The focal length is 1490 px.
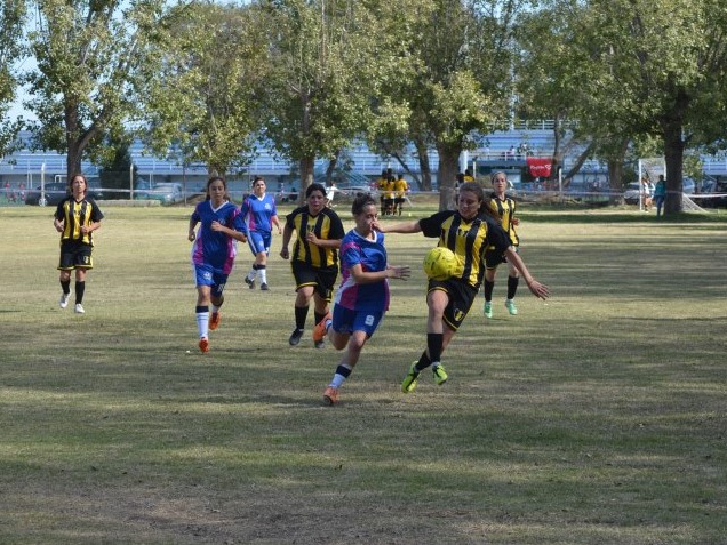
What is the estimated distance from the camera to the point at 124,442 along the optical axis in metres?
9.48

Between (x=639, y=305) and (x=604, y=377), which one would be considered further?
(x=639, y=305)

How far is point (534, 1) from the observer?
69.1 meters

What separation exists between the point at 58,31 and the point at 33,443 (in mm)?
54255

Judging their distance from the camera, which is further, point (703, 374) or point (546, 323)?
point (546, 323)

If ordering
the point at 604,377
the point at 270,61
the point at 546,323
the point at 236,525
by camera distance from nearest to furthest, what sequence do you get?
the point at 236,525 → the point at 604,377 → the point at 546,323 → the point at 270,61

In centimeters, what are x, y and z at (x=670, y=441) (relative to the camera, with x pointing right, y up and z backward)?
(195, -107, -947)

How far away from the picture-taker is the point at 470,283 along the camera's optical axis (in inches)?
453

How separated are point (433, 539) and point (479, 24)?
63.5 m

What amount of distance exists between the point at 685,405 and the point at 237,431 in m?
3.40

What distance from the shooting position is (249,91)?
75.1 meters

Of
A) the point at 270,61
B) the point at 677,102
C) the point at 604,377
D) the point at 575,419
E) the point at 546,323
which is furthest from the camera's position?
the point at 270,61

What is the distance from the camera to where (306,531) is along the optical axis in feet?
23.1

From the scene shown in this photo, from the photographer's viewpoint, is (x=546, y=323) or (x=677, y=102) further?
(x=677, y=102)

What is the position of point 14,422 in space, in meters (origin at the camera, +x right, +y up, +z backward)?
(-2.41, -1.04, -10.32)

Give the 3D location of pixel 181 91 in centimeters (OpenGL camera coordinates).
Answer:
(-797, 790, -6525)

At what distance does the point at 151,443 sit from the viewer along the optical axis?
31.0 ft

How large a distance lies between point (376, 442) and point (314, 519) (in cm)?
221

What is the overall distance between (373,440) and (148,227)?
40.3m

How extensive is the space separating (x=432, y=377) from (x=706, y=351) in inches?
134

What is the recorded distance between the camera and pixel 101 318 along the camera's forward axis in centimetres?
1834

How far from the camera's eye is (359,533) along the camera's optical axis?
700cm

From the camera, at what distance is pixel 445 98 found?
66626 millimetres
